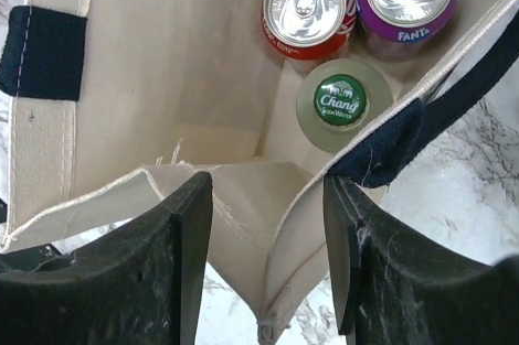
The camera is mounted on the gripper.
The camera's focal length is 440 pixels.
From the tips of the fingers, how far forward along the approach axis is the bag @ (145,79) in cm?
8.9 cm
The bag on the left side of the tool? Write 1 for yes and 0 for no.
1
